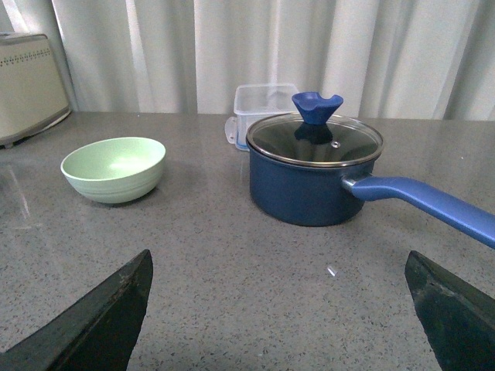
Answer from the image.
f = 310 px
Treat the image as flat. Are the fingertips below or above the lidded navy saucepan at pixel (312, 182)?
below
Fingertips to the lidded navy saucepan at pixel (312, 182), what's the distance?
0.250 m
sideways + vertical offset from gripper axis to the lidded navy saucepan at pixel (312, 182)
right: 0.063 m; down: 0.094 m
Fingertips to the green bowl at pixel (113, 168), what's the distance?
0.437 m
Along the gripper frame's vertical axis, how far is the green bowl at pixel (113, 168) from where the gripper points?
down: 0.141 m
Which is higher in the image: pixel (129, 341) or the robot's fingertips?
the robot's fingertips
